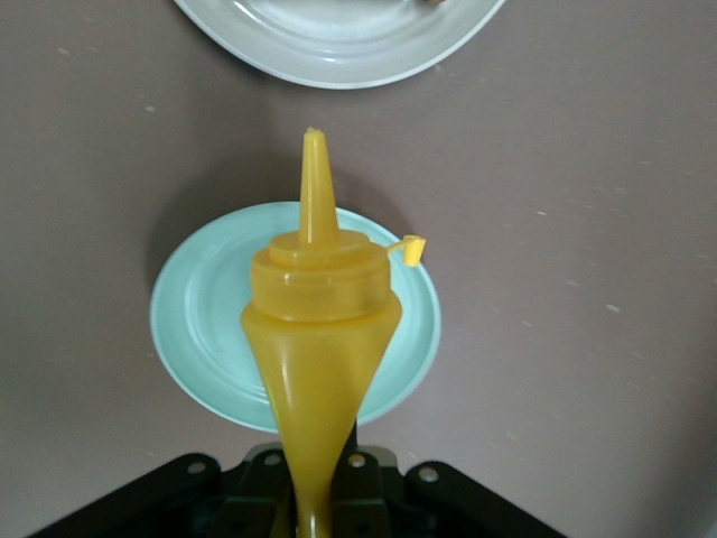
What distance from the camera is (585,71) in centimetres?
25.8

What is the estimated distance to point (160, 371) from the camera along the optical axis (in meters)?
0.346

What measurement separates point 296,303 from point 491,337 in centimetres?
28.0

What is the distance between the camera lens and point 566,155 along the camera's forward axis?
282 millimetres

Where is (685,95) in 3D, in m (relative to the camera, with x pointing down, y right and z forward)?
(-0.110, 0.203, 0.269)

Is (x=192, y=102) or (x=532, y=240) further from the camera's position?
(x=532, y=240)

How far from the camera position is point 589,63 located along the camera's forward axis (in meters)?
0.256

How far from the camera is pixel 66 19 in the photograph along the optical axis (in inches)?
8.94

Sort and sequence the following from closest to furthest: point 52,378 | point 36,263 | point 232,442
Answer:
point 36,263 → point 52,378 → point 232,442

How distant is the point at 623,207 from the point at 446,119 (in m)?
0.146

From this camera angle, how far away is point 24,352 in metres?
0.328

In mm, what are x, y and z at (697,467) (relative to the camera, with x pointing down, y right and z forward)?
(211, 359, 460)

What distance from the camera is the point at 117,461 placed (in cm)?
39.2

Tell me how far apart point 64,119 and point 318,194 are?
226 millimetres

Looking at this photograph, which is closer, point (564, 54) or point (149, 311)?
point (564, 54)

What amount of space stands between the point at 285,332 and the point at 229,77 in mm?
196

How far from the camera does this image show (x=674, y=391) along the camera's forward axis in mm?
399
